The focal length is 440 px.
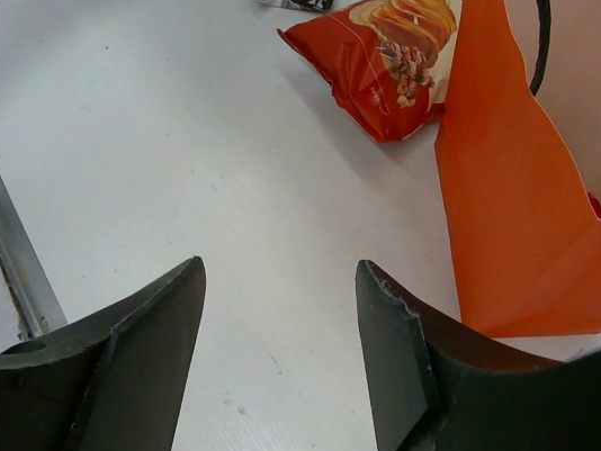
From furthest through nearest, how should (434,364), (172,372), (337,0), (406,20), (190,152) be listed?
(337,0)
(190,152)
(406,20)
(172,372)
(434,364)

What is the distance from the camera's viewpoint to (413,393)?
80 mm

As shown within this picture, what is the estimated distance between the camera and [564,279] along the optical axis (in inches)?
8.66

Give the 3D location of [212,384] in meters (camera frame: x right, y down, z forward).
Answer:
(-0.083, 0.149, 0.415)

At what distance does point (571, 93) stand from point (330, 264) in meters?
0.26

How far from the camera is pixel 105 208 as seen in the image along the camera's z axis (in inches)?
20.22

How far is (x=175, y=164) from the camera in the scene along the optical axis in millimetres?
522

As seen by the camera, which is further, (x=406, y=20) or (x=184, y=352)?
(x=406, y=20)

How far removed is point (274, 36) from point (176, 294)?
1.754ft

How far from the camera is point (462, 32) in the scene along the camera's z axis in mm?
311

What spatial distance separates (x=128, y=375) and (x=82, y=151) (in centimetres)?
54.3

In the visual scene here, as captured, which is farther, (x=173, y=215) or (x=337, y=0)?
(x=337, y=0)

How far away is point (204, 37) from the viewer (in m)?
0.60

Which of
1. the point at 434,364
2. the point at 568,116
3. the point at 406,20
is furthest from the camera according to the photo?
the point at 406,20

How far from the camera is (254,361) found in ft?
1.37

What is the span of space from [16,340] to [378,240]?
1.294 ft

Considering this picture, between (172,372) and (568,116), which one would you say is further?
(568,116)

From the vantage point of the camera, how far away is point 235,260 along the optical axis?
462 millimetres

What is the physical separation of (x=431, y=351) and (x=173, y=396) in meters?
0.07

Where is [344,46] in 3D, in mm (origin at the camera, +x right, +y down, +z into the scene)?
(43, -172, 420)

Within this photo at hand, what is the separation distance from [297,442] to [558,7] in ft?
1.28

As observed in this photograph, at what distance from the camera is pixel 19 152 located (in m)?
0.57

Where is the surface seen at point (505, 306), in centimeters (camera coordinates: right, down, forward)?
(12.8, 5.0, 27.4)
